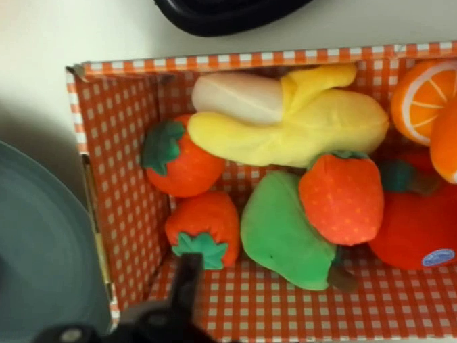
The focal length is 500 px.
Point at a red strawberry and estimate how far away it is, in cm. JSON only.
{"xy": [342, 199], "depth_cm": 28.4}
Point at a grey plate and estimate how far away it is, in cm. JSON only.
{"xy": [28, 232], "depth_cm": 39.8}
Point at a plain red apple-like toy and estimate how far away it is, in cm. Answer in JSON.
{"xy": [430, 228], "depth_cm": 29.6}
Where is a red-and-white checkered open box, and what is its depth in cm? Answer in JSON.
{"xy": [399, 316], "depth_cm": 31.8}
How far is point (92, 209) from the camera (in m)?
0.280
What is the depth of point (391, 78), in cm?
33.1
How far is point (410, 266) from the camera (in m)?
0.314
